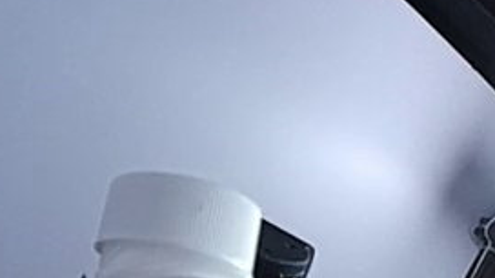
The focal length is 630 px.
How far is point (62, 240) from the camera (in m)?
0.784
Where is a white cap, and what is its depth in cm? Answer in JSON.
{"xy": [201, 217], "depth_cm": 9.7}
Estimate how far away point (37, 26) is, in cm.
80.3
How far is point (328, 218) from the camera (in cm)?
84.4
